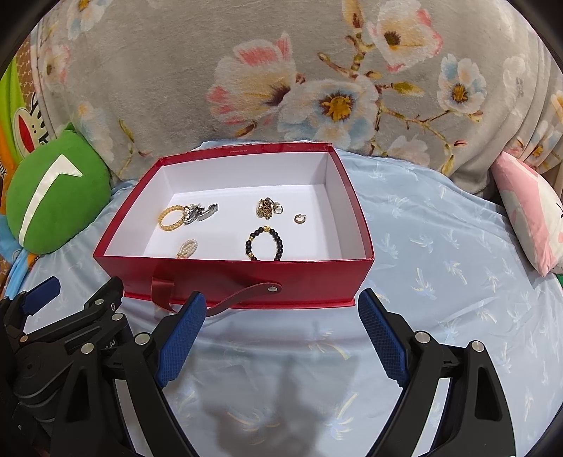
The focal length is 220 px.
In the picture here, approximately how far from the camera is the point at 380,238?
0.33 metres

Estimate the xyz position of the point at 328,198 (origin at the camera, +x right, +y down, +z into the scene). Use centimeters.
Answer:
(8.1, -6.7, 38.0)

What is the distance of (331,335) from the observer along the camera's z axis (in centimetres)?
22.2

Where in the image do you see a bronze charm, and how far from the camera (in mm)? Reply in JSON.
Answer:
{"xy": [266, 207], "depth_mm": 353}

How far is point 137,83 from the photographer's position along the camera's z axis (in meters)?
0.29

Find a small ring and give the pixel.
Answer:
(300,219)

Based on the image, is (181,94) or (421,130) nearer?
(181,94)

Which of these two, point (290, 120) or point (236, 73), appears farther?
point (290, 120)

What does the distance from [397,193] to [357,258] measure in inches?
9.30

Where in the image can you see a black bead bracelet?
(265, 243)

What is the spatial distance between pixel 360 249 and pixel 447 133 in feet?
1.44

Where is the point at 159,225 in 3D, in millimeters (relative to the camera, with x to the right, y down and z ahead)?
(-223, -20, 350)

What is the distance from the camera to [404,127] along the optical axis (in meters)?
0.39

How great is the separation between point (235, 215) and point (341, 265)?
22.5 centimetres

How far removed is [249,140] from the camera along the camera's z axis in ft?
1.45

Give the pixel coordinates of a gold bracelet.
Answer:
(170, 217)

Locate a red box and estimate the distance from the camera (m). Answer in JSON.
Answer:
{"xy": [225, 274], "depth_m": 0.201}

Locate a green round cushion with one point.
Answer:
(53,197)

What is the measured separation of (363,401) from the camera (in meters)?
0.16

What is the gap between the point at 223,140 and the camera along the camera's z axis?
1.401ft

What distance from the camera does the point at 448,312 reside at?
0.735 feet

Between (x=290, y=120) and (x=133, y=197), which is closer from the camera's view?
(x=133, y=197)

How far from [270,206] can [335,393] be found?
11.26 inches
